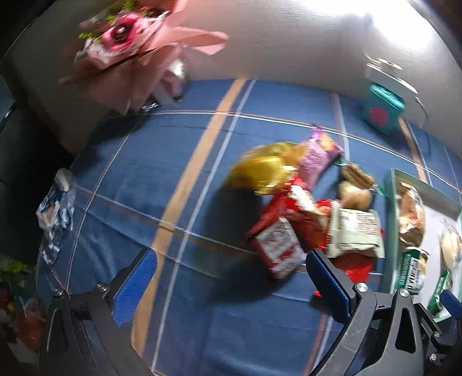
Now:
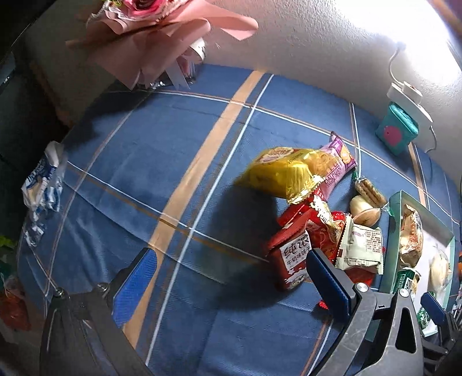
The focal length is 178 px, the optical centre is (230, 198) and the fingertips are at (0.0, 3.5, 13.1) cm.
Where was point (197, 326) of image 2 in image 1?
[197, 322]
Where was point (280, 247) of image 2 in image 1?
[256, 236]
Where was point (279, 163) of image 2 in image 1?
[251, 160]
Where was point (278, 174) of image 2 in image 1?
[251, 170]
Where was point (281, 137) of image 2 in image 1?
[264, 137]
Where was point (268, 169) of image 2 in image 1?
[243, 167]
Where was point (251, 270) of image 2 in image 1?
[243, 263]
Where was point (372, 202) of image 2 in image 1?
[359, 184]
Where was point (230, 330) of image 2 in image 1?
[228, 323]
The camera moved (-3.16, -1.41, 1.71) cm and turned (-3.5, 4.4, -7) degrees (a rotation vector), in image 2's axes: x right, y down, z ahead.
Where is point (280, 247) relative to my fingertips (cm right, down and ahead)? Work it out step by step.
Match in image 1: (256, 236)
Lens distortion: small
With the camera's turn undone = (256, 236) rotated by (3.5, -4.4, 7) degrees = (238, 227)
Shift in x = 238 - 280 = -42 px
Pixels from centre = 238 - 230 = 8 px
Depth = (focal length * move right - pixels from centre * move ahead) / shift = (178 * (-3.16) - 8 * 1.71) / (-42) = (-562.48 - 13.68) / (-42) = -576.16 / (-42) = 13.7 cm
Right of the camera: about 4.1 cm
Down from the camera: about 4.0 cm
Offset = (right, down, depth) - fingertips = (4.1, 4.0, 13.7) - (0.0, 3.5, 13.1) = (4.1, 0.5, 0.6) cm
Between the fingers? maybe
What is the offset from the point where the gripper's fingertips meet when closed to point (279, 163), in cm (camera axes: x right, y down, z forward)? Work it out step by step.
Match in image 1: (251, 160)
Lens distortion: small
With the camera's turn undone = (251, 160) rotated by (3.5, -4.4, 7) degrees = (243, 151)
Shift in x = 243 - 279 = -36 px
Pixels from centre = 243 - 230 = 13 px
Depth = (focal length * move right - pixels from centre * move ahead) / shift = (178 * (-3.16) - 13 * 1.71) / (-36) = (-562.48 - 22.23) / (-36) = -584.71 / (-36) = 16.2 cm
Right of the camera: about 4.7 cm
Down from the camera: about -3.3 cm
Offset = (right, down, depth) - fingertips = (4.7, -3.3, 16.2) - (0.0, 3.5, 13.1) = (4.7, -6.8, 3.1) cm
Between the fingers? no
